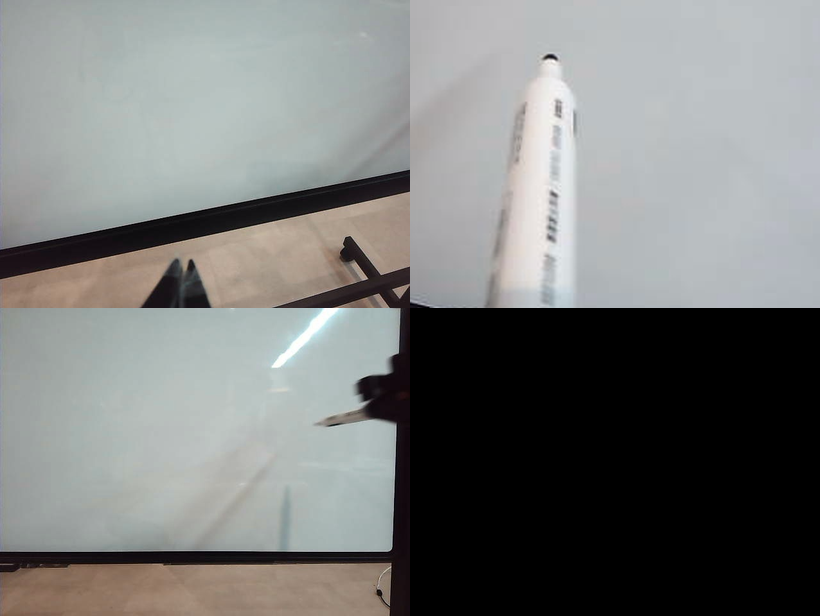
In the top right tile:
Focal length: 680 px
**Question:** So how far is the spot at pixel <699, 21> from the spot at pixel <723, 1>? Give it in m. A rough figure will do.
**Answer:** Approx. 0.01 m.

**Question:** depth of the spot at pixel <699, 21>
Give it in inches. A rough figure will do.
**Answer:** Approx. 10 in.

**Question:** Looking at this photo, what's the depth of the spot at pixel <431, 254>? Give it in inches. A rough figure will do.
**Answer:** Approx. 14 in.

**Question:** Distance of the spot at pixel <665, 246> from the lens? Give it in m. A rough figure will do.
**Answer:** Approx. 0.32 m.

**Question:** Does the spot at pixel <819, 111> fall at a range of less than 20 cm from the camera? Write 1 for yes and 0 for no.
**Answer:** 0

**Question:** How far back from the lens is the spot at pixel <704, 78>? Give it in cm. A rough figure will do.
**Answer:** Approx. 27 cm.

